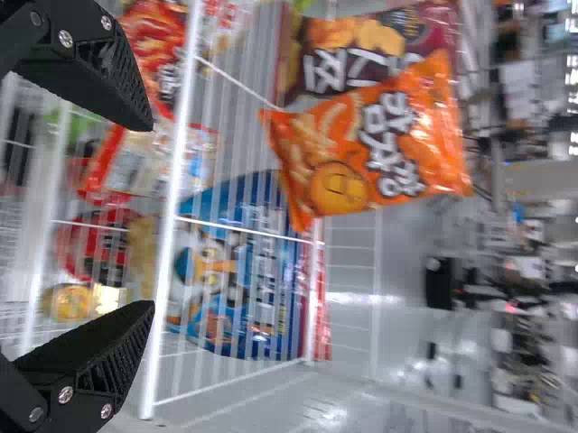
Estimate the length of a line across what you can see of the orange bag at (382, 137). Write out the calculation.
Actual span ≈ 21.2 cm
Edge pixels: (281, 160), (458, 121)
Apparent span = √((458 - 281)² + (160 - 121)²) = 181 px
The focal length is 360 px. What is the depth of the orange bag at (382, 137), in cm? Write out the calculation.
Distance from the camera = focal length · actual span / apparent span = 360 · 21.2 / 181 = 42.2 cm
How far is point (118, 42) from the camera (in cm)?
11.8
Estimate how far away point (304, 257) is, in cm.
50.6
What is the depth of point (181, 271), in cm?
51.8
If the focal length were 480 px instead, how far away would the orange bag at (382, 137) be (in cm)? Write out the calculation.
Distance from the camera = focal length · actual span / apparent span = 480 · 21.2 / 181 = 56.2 cm
